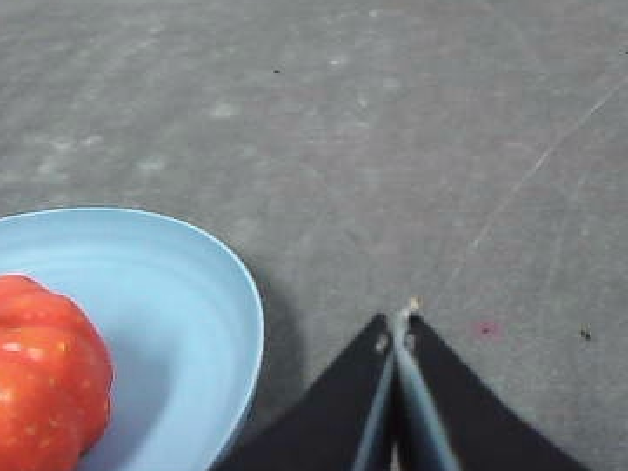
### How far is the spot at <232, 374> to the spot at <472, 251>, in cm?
Roughly 11.5 centimeters

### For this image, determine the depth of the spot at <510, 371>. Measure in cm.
Roughly 27.9 centimeters

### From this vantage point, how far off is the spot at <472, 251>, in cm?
Roughly 33.4 centimeters

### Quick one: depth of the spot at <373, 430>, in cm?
Roughly 9.7 centimeters

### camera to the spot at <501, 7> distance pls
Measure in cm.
Roughly 54.8 centimeters

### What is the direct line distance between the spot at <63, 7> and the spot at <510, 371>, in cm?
Roughly 53.1 centimeters

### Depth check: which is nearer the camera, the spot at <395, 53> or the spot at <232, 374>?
The spot at <232, 374>

